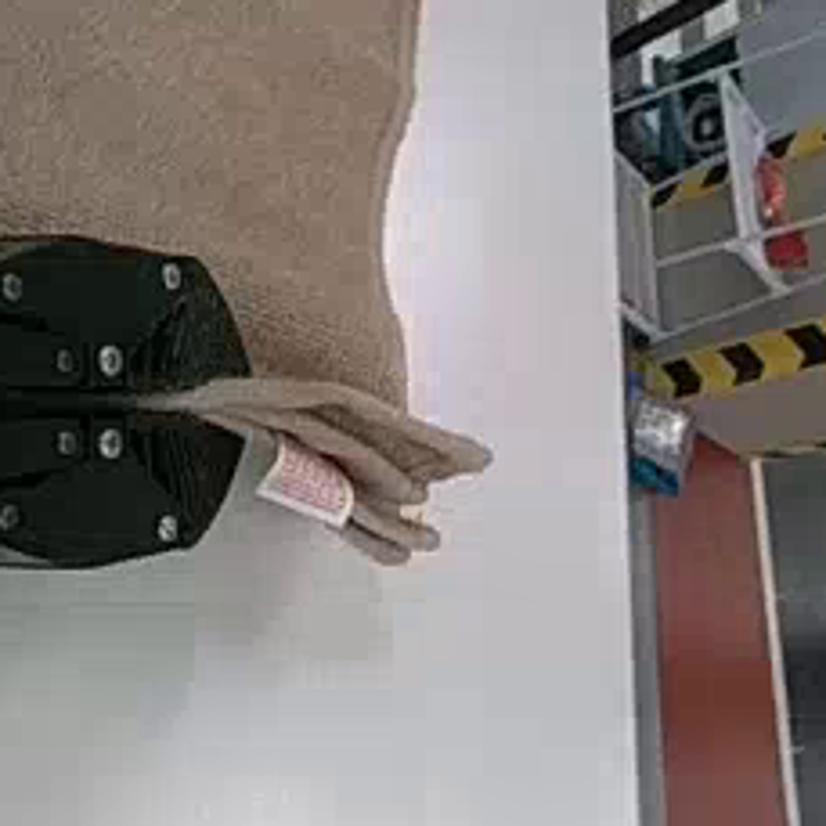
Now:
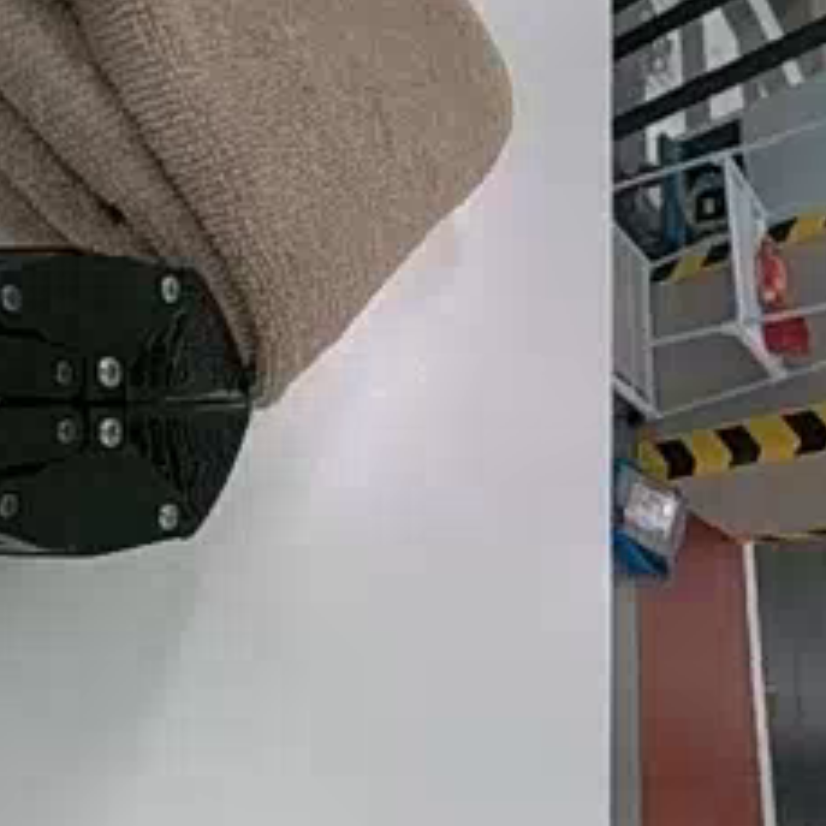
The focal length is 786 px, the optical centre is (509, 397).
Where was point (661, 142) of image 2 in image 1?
[657, 64]
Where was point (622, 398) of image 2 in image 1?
[629, 324]
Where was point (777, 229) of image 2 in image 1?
[775, 144]
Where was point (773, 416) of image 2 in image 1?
[775, 332]
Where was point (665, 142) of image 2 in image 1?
[660, 64]
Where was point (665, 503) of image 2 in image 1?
[673, 420]
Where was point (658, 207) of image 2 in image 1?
[656, 131]
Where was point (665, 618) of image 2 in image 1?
[677, 533]
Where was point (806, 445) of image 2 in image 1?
[809, 358]
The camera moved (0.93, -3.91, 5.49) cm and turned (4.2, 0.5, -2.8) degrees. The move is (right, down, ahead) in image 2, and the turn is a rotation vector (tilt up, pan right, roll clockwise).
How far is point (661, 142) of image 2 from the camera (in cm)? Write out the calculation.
In image 1: (657, 64)
Lens distortion: small
Without the rotation = (657, 64) rotated by (-4.2, -0.5, 2.8) degrees = (660, 138)
Parallax in y = 138 - 142 = -4 px, too small to triangulate
Estimated depth: about 276.6 cm
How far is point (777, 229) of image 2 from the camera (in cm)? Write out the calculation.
In image 1: (775, 144)
Lens distortion: small
Without the rotation = (775, 144) rotated by (-4.2, -0.5, 2.8) degrees = (773, 220)
Parallax in y = 220 - 229 = -9 px, too small to triangulate
Estimated depth: about 231.9 cm
